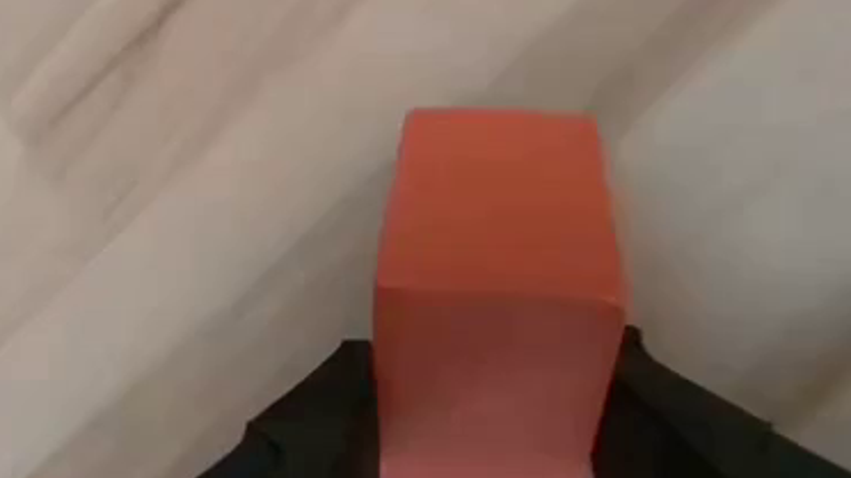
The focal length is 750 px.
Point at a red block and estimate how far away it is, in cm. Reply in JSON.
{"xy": [497, 298], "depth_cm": 8.5}
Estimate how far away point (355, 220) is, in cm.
11.5
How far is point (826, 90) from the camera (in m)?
0.10
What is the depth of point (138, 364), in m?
0.12
